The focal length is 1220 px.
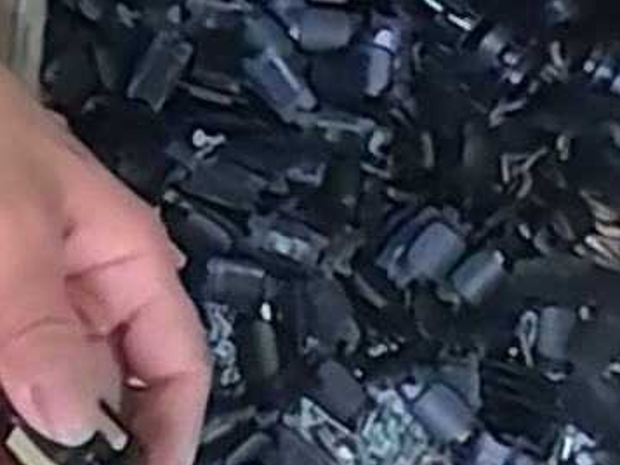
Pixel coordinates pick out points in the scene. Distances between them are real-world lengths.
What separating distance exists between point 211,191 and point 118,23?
0.064 metres

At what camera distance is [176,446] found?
0.998ft

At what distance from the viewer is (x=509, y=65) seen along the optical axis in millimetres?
383

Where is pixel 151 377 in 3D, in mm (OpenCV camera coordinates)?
(-40, 36, 306)

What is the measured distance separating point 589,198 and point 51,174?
18.1cm

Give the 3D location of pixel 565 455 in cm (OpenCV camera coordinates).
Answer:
(7.4, 6.5, 35.9)

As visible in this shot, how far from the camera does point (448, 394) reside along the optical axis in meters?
0.356

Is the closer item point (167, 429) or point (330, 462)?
point (167, 429)

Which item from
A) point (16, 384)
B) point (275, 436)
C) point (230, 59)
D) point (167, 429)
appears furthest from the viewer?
point (230, 59)

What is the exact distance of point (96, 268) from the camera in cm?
29.6

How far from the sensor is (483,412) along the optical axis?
353 mm

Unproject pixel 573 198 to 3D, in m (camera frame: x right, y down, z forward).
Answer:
(0.083, -0.011, 0.383)

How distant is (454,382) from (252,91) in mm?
107

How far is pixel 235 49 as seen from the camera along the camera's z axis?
0.383m

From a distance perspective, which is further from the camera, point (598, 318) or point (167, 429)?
point (598, 318)

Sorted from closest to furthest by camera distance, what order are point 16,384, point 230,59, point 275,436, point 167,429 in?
point 16,384, point 167,429, point 275,436, point 230,59

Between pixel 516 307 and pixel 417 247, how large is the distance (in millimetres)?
36

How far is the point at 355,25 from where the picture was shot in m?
0.383

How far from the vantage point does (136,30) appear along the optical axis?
383 millimetres

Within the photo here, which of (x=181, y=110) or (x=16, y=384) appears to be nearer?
(x=16, y=384)

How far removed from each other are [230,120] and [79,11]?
0.203 ft

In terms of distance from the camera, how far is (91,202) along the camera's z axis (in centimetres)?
29.3
